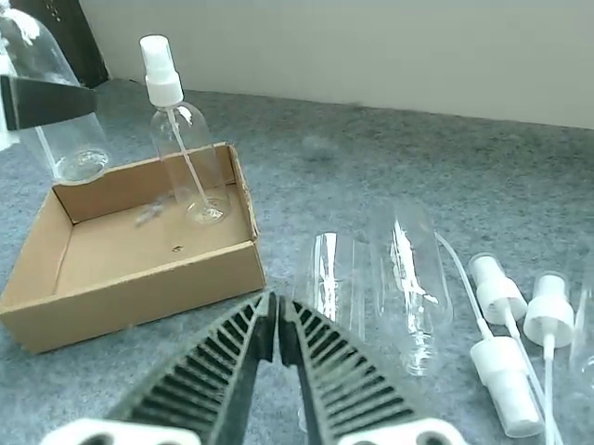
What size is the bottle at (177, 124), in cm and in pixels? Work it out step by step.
True span ≈ 14.4 cm
Edge pixels: (148, 36), (209, 222)
Apparent span = sqrt((209 - 148)^2 + (222 - 36)^2) = 196 px
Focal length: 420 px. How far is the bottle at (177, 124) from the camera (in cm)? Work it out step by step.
Depth = focal length * true span / apparent span = 420 * 14.4 / 196 = 30.9 cm
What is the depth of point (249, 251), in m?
0.26
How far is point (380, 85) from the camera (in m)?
0.46
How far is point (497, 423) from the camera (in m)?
0.20
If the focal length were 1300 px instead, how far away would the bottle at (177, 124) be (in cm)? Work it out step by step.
Depth = focal length * true span / apparent span = 1300 * 14.4 / 196 = 95.5 cm
